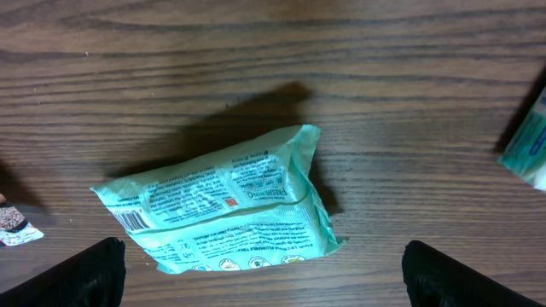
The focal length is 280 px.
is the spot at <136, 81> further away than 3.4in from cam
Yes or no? Yes
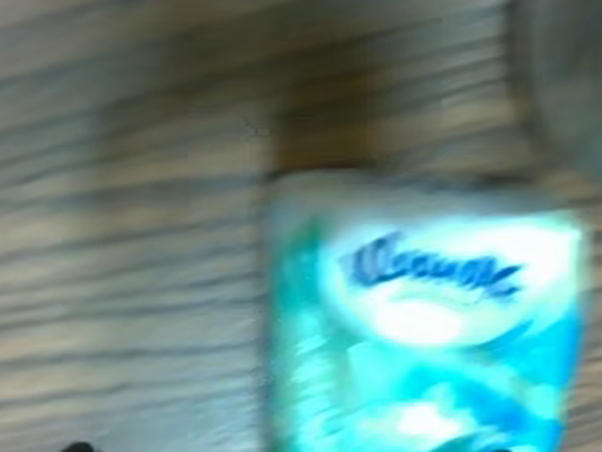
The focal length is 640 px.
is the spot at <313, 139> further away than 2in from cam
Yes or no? Yes
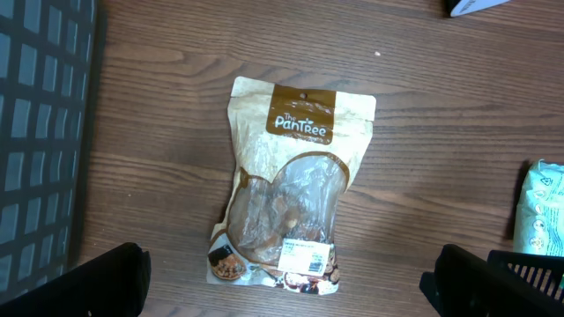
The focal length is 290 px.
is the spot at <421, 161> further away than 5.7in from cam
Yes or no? Yes
